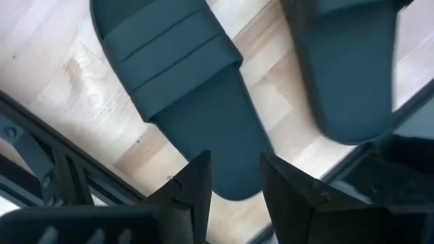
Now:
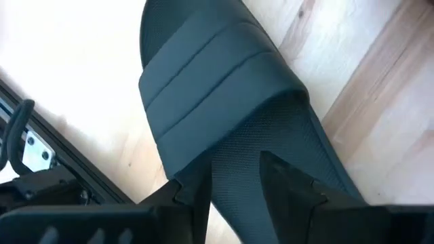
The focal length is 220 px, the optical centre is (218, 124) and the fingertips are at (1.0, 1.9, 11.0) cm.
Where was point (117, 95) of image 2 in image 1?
out of view
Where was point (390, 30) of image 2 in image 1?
[260, 15]
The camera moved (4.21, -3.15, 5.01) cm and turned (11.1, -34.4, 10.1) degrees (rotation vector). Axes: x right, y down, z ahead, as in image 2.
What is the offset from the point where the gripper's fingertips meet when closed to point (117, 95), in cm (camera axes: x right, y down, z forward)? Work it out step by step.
Same point in image 1: out of view, so can't triangulate
Depth by eye ≈ 22.2 cm
Right of the camera = (x - centre x) · depth / focal length = (117 - 218) · 22.2 / 220 = -10.2 cm
Down from the camera = (y - centre y) · depth / focal length = (95 - 124) · 22.2 / 220 = -2.9 cm
From the fingertips = (right, down, depth) - fingertips = (-10.2, -2.9, 22.2) - (1.0, 1.9, 11.0) = (-11.2, -4.8, 11.2) cm
Between the fingers? no
